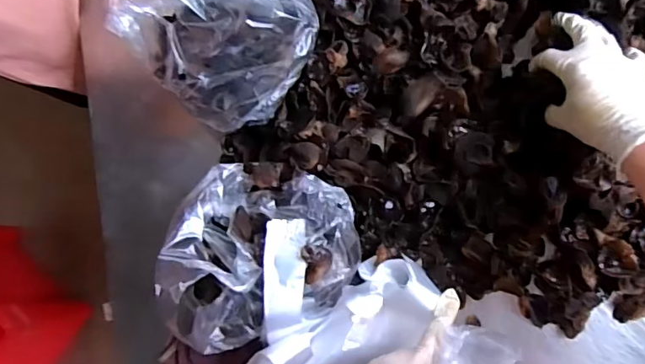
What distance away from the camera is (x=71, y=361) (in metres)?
1.437

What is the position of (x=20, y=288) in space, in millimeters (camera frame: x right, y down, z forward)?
(-690, 248, 1303)

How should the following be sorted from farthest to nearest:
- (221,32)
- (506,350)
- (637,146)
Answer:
(221,32), (506,350), (637,146)

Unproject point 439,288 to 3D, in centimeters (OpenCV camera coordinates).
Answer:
(12.2, 10.9, 51.5)

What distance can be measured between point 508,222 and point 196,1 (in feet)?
1.236

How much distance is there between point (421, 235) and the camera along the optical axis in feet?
1.776

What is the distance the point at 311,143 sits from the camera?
0.536 metres

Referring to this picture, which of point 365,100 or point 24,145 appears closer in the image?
point 365,100

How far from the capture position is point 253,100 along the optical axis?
21.04 inches

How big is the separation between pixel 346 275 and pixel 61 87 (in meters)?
0.482

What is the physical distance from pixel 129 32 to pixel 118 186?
199 mm

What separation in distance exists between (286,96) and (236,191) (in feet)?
0.364

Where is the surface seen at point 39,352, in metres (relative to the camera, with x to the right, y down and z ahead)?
(-0.649, 0.399, 1.302)

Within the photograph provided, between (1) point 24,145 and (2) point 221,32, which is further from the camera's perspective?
(1) point 24,145

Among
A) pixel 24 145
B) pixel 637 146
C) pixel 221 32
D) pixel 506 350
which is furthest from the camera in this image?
pixel 24 145

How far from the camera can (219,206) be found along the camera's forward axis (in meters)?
0.521

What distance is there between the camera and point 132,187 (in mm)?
661

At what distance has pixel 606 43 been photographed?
45.0 centimetres

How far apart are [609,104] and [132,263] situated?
0.560 meters

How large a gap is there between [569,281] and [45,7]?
65.4 cm

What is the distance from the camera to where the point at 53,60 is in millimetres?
697

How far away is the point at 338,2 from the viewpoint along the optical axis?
541 mm

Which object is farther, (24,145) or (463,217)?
(24,145)
